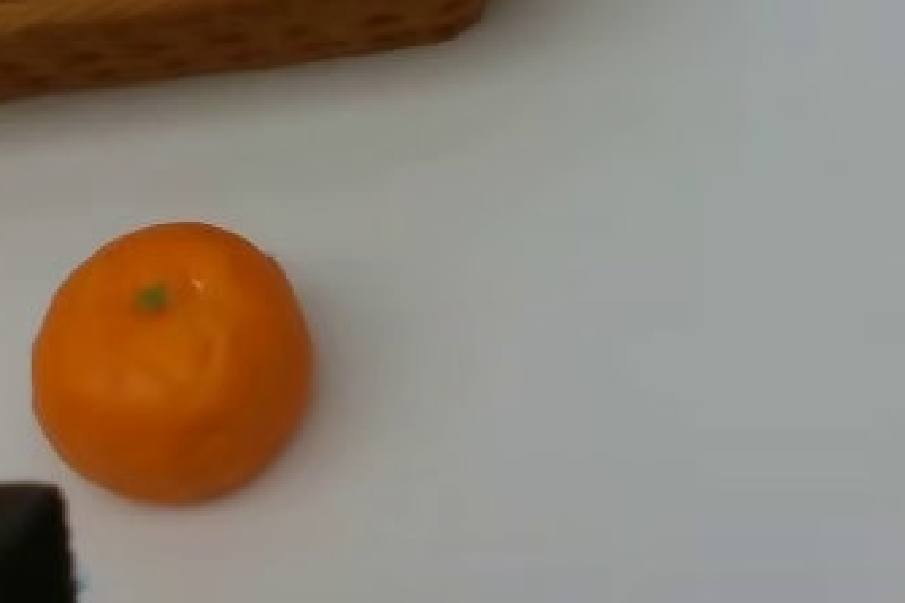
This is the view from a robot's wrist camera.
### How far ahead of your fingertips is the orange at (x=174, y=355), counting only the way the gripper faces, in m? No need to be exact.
0.26

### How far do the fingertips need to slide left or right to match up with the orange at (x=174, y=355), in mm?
91 to the left

